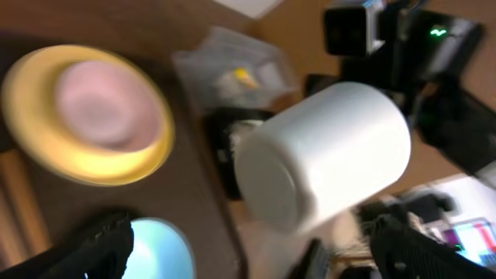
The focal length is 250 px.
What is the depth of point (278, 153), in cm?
12.6
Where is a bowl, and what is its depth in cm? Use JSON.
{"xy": [325, 155], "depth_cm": 12.3}
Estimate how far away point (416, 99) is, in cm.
19.8
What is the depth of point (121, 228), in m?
0.095
